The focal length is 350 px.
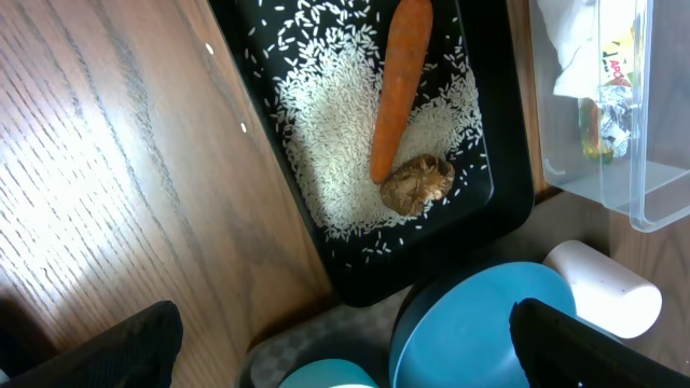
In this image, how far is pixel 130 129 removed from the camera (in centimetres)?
22.6

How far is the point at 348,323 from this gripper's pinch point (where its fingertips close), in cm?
24.5

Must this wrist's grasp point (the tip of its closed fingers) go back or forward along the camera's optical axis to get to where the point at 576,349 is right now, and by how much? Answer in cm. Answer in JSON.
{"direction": "back", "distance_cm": 2.4}

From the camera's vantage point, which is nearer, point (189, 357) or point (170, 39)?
point (170, 39)

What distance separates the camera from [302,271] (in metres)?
0.294

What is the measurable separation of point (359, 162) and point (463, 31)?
0.131 meters

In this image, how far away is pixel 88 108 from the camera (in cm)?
21.5

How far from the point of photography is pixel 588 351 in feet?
0.221

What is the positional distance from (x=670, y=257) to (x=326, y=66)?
0.515 m

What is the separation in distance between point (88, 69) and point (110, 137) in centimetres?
4.1

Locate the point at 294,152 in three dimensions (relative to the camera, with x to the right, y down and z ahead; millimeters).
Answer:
(-40, -32, 261)

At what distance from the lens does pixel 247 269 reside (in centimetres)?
27.9

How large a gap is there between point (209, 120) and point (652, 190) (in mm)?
362

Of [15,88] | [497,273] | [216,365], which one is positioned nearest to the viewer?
[15,88]

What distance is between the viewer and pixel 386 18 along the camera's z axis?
0.833 feet

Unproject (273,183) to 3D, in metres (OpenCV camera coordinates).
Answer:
(-0.057, -0.009, 0.265)

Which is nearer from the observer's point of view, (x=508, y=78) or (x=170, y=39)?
(x=170, y=39)

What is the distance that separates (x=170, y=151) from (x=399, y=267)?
0.205 metres

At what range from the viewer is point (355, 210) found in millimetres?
291

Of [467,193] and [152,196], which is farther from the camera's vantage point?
[467,193]

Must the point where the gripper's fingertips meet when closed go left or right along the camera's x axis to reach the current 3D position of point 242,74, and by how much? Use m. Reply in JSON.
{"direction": "left", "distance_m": 0.066}

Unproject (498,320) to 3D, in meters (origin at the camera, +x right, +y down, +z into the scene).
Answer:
(0.164, 0.137, 0.380)

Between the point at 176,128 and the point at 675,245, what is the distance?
594mm

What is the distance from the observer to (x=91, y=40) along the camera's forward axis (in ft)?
0.676

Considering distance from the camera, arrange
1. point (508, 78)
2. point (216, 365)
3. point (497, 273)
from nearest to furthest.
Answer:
point (508, 78) < point (216, 365) < point (497, 273)

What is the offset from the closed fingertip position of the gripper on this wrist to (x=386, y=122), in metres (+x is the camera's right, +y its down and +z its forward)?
(0.029, -0.087, 0.162)

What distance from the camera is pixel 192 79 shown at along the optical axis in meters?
0.228
